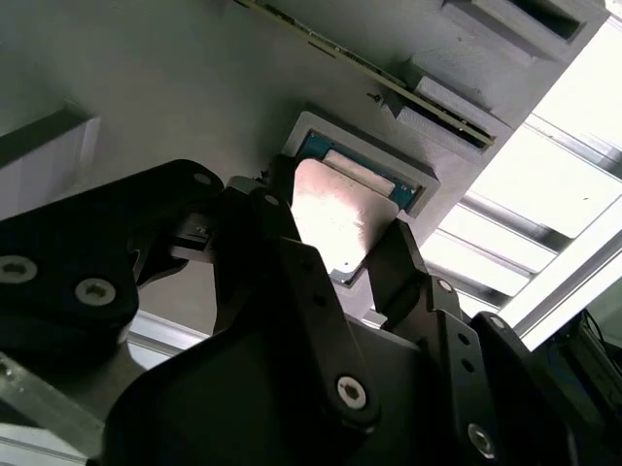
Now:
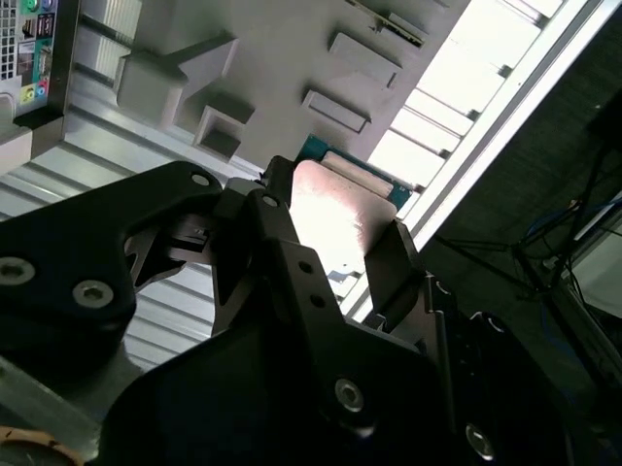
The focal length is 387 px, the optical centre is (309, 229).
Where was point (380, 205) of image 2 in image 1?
moved
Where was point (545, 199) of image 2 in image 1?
hidden
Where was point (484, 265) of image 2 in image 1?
hidden
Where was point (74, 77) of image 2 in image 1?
out of view
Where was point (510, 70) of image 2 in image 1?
out of view
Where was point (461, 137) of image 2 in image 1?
[530, 274]
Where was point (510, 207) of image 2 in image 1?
hidden
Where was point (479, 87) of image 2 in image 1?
[576, 199]
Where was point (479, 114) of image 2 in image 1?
[568, 239]
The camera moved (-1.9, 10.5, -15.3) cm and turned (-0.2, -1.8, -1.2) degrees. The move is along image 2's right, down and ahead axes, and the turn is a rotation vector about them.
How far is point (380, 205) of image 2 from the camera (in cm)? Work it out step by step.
In image 1: it moved, so can't triangulate
Depth by eye: about 14.9 cm
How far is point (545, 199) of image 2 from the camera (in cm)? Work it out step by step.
In image 1: hidden, so can't triangulate
Depth by eye: about 124.7 cm
